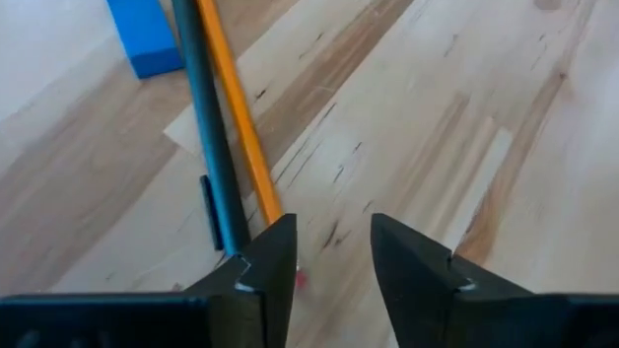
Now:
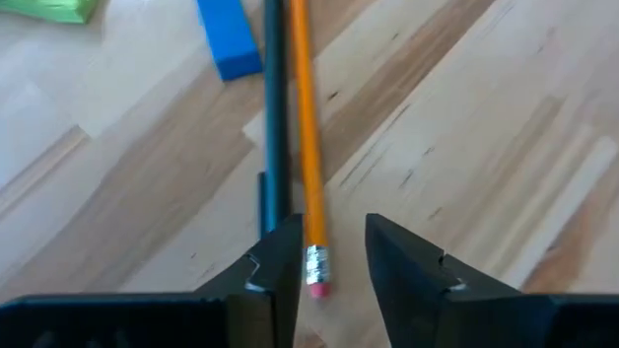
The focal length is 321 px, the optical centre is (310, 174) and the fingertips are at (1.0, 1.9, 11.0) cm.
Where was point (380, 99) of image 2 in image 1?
[309, 97]
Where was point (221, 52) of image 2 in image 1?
[136, 48]
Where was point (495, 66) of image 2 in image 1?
[413, 65]
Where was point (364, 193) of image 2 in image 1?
[299, 189]
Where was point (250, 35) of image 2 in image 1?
[169, 32]
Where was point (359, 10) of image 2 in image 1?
[282, 10]
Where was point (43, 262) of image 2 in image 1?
out of view
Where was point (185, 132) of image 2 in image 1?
[96, 134]
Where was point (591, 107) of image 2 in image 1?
[492, 103]
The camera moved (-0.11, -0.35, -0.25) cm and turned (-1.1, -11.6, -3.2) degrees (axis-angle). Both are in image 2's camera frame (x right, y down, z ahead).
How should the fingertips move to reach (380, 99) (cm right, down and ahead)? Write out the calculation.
Match in image 1: (309, 97)
Lens distortion: small
Without the rotation = (309, 97) rotated by (1.1, 11.6, 3.2) degrees = (380, 91)
Parallax in y = 91 - 99 = -8 px, too small to triangulate
Estimated depth ≈ 14.9 cm
Right of the camera = (x - centre x) × depth / focal length = (380 - 310) × 14.9 / 321 = 3.2 cm
Down from the camera = (y - centre y) × depth / focal length = (99 - 174) × 14.9 / 321 = -3.5 cm
From the fingertips = (right, down, depth) - fingertips = (3.2, -3.5, 14.9) - (1.0, 1.9, 11.0) = (2.2, -5.4, 3.9) cm
Between the fingers? no
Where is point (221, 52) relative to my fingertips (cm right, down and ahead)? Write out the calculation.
Match in image 1: (136, 48)
Lens distortion: small
Without the rotation = (136, 48) rotated by (1.1, 11.6, 3.2) degrees = (218, 44)
Parallax in y = 44 - 52 = -8 px, too small to triangulate
Estimated depth ≈ 14.2 cm
Right of the camera = (x - centre x) × depth / focal length = (221 - 310) × 14.2 / 321 = -3.9 cm
Down from the camera = (y - centre y) × depth / focal length = (52 - 174) × 14.2 / 321 = -5.4 cm
From the fingertips = (right, down, depth) - fingertips = (-3.9, -5.4, 14.2) - (1.0, 1.9, 11.0) = (-4.9, -7.3, 3.2) cm
Between the fingers? no
